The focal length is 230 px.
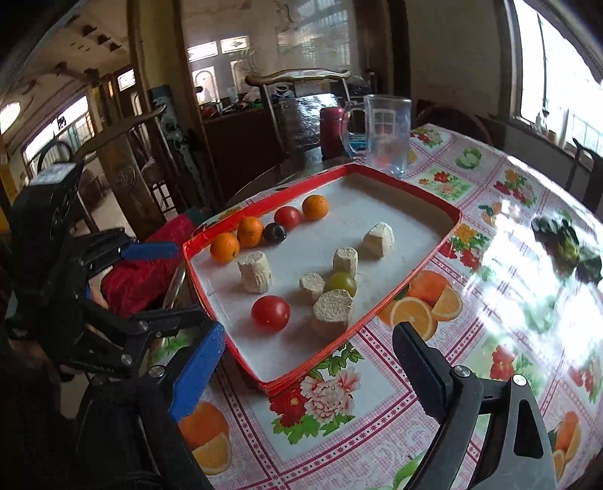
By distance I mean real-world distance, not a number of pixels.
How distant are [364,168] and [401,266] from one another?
0.608 feet

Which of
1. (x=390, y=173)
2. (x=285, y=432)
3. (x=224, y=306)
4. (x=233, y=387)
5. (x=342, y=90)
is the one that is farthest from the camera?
(x=342, y=90)

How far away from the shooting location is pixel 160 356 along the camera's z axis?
17.4cm

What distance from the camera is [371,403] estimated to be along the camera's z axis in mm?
133

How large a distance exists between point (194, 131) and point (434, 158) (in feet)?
3.474

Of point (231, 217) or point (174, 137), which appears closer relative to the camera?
point (231, 217)

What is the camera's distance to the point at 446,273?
0.206m

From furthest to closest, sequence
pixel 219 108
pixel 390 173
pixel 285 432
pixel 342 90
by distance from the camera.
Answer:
pixel 219 108 → pixel 342 90 → pixel 390 173 → pixel 285 432

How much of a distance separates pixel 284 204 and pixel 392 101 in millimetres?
228

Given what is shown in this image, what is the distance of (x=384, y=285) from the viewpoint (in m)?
0.204

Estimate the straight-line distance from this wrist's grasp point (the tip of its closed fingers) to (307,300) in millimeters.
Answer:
66

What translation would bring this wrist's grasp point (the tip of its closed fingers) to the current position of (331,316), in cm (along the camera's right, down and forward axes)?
(1.6, 0.4, 3.1)

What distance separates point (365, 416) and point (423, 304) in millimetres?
109

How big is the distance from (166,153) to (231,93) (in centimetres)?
71.9

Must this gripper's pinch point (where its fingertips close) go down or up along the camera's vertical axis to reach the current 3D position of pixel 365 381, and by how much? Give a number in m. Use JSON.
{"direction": "down", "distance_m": 0.051}

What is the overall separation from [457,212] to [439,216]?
0.026 meters

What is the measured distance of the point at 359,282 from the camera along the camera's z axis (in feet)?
0.690

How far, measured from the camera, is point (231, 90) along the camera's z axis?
3.340ft

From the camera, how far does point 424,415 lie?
0.390ft

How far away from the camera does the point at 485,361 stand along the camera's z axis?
0.135m

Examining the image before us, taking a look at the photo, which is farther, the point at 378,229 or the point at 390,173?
the point at 390,173

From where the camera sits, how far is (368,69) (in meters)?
1.137

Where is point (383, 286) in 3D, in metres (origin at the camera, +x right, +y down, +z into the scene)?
(0.070, 0.025, 0.203)

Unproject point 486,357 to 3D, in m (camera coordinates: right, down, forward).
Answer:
(0.149, 0.082, 0.137)

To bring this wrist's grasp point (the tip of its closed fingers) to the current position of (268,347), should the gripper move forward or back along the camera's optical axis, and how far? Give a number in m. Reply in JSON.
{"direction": "forward", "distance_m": 0.043}

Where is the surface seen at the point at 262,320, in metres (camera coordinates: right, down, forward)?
(-0.034, 0.047, 0.170)

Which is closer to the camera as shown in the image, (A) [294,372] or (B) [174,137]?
(A) [294,372]
